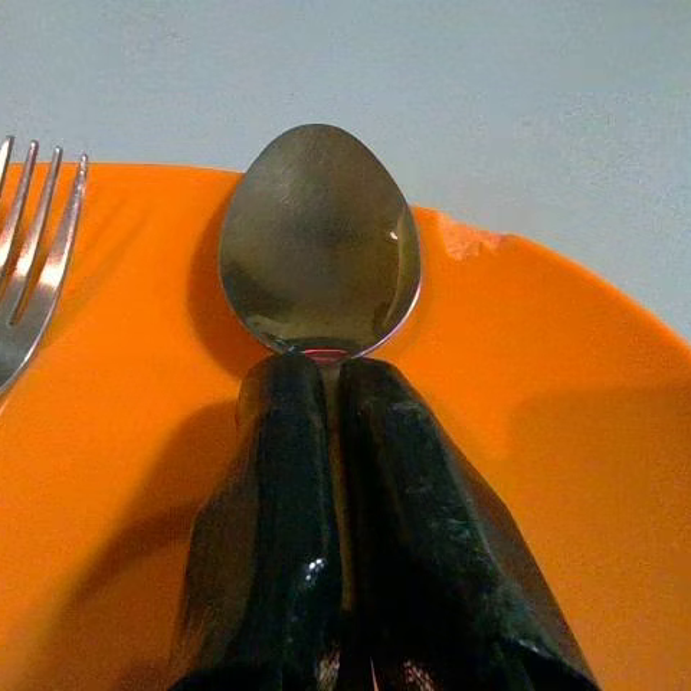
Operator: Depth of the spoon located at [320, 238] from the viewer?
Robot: It's 4.6 inches away.
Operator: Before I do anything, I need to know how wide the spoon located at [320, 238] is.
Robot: Approximately 1.8 inches.
